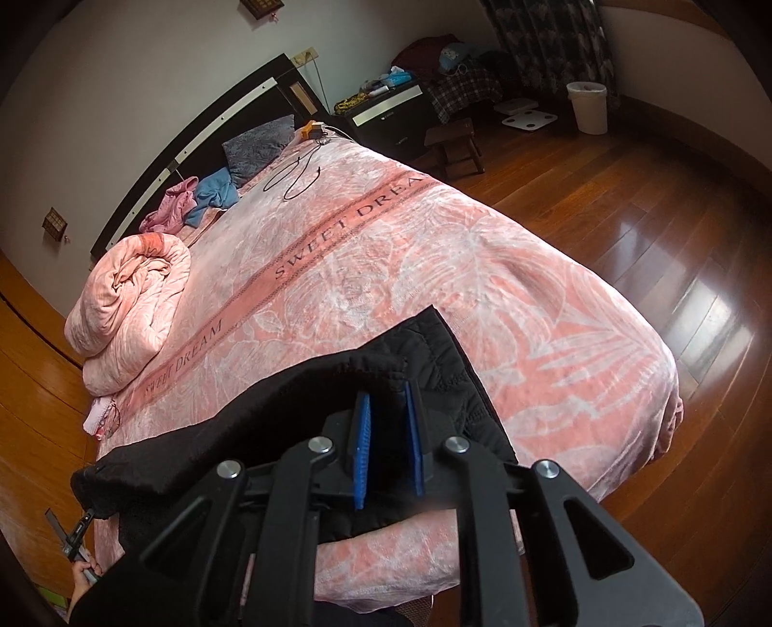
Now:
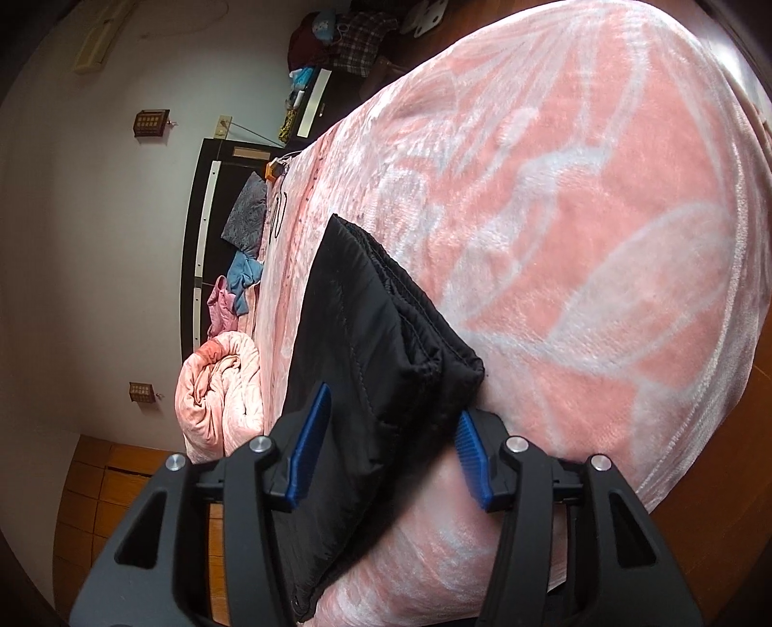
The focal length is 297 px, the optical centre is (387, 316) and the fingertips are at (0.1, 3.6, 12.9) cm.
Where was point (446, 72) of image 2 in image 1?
[562, 286]
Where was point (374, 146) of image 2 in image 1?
[477, 265]
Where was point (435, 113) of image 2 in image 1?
[539, 304]
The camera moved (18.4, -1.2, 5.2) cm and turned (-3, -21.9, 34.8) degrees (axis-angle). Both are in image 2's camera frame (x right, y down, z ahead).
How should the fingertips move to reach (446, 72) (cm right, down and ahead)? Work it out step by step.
Same point in image 1: (562, 286)
Lens distortion: too large to triangulate
Depth: about 15.0 cm
Right of the camera: about 4.1 cm
Down from the camera: about -16.9 cm
From the fingertips = (right, down, depth) - fingertips = (4.1, -16.9, 15.0) - (0.1, 3.6, 12.9) = (4.0, -20.5, 2.1) cm
Would the fingertips close on that exact spot? no
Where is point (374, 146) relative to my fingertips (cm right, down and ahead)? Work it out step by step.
Same point in image 1: (477, 265)
Lens distortion: significant, but it mostly cancels in the depth
Corrected for the turn = (477, 265) rotated by (3, 21.9, -34.8) degrees = (554, 149)
Disparity in x = 554 - 374 = 180 px
Pixels from centre = 554 - 387 = 167 px
Depth = (focal length * move right - pixels from centre * move ahead) / disparity = (297 * 18.4 - 167 * 5.2) / 180 = (5464.8 - 868.4) / 180 = 4596.4 / 180 = 25.5 cm
Right of the camera: about -1.3 cm
Down from the camera: about -16.6 cm
From the fingertips = (right, down, depth) - fingertips = (-1.3, -16.6, 25.5) - (0.1, 3.6, 12.9) = (-1.4, -20.2, 12.6) cm
Would the fingertips close on that exact spot? no
